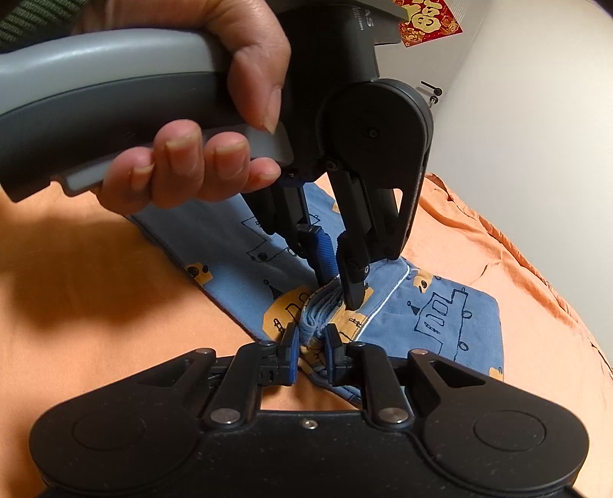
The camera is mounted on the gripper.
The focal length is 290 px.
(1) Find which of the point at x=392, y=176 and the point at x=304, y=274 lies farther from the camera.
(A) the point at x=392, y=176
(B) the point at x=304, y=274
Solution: (B)
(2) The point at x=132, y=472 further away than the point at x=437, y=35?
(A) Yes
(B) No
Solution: (B)
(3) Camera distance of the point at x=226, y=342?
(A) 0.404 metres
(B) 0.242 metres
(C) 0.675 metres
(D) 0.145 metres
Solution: (D)
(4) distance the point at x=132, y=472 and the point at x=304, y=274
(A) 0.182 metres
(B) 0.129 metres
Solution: (A)
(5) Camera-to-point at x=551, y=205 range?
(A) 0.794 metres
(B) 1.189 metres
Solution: (B)
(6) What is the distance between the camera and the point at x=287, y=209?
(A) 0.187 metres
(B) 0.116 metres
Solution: (A)
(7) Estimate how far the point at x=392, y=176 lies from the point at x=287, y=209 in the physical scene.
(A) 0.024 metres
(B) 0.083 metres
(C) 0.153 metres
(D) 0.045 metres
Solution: (B)
